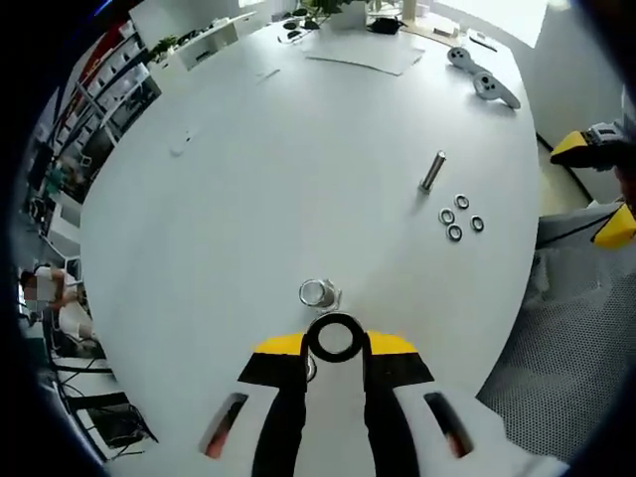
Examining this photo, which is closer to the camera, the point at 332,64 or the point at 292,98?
the point at 292,98

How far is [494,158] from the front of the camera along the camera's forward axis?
0.235 meters

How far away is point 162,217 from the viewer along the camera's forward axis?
256 millimetres

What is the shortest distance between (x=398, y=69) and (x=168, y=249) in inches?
21.46

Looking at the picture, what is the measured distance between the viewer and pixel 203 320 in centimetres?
20.3

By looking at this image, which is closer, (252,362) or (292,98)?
(252,362)

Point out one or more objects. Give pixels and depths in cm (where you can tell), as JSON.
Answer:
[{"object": "paper sheet", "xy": [363, 55]}, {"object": "mesh chair", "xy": [556, 338]}, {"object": "thin stud", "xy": [433, 171], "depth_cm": 19.0}, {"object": "dark steel washer", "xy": [335, 319], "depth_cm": 12.8}, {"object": "round white table", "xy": [248, 180], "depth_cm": 25.4}, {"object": "thick threaded stud", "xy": [318, 295], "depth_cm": 13.6}]

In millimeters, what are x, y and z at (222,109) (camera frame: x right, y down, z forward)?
(-225, -270, 325)

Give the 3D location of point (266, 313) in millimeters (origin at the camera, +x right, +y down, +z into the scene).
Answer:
(-67, 74, 201)

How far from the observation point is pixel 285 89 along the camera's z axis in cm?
31.8

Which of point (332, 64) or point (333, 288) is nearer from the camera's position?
point (333, 288)

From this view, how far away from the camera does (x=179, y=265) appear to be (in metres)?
0.227

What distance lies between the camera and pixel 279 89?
12.61 inches

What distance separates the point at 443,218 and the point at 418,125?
15.3 cm

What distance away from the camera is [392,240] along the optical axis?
0.212 metres

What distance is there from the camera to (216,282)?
0.215 metres

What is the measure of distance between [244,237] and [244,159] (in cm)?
12.1

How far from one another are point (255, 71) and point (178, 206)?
39.3 cm
